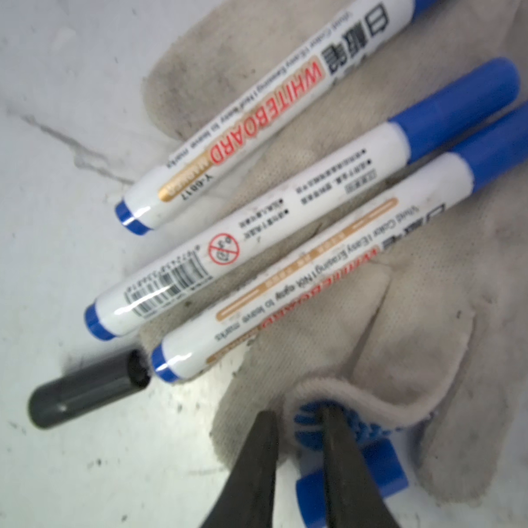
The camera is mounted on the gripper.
### left or right: which way does the loose black cap near (89, 390) go to reach the dirty white glove near (473, 297)?
right

### is the loose black cap near (89, 390) down or up from the dirty white glove near (473, 297) in the frame
down

